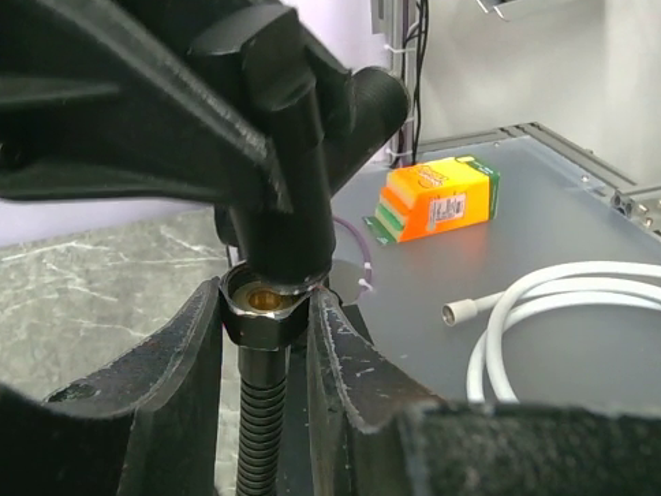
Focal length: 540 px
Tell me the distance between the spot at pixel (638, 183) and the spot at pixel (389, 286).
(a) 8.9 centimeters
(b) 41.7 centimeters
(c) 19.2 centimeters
b
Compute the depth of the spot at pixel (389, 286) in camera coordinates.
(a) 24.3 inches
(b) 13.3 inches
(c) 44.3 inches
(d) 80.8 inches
a
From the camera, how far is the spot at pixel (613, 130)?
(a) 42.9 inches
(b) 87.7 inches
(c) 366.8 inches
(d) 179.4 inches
a
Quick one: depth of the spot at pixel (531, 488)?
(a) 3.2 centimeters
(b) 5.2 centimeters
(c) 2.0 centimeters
a
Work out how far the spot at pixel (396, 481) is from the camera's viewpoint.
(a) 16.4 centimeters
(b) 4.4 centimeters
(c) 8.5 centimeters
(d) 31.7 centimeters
b
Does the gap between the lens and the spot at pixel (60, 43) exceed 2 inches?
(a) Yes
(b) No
a
